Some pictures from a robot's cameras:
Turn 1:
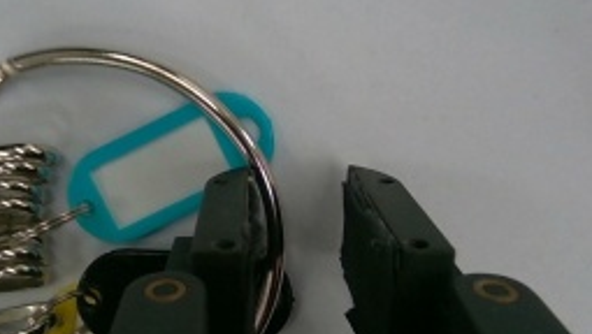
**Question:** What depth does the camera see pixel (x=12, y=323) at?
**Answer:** Approx. 11.1 centimetres.

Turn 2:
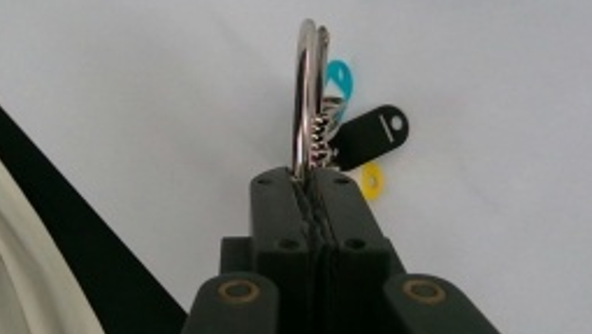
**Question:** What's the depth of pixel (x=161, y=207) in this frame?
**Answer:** Approx. 28.5 centimetres.

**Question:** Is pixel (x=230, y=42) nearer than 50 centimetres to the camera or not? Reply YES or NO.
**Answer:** YES.

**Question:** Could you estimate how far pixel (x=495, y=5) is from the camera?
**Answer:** Approx. 23.8 centimetres.

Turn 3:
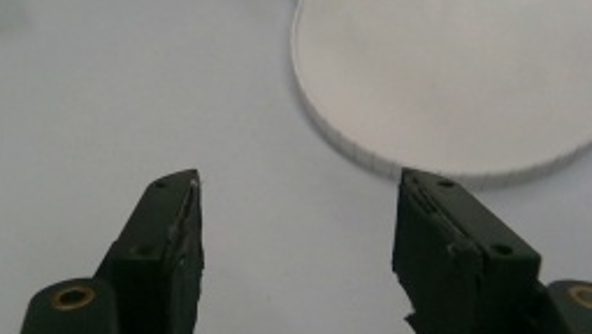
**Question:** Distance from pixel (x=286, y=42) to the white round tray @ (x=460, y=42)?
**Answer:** Approx. 9.4 centimetres.

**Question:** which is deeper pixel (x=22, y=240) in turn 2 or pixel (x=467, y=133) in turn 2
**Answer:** Pixel (x=22, y=240) in turn 2.

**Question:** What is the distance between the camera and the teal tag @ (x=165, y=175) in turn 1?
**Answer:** Approx. 11.1 centimetres.

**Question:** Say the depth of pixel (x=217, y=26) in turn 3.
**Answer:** Approx. 30.6 centimetres.

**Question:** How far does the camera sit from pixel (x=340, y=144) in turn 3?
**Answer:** Approx. 25.1 centimetres.

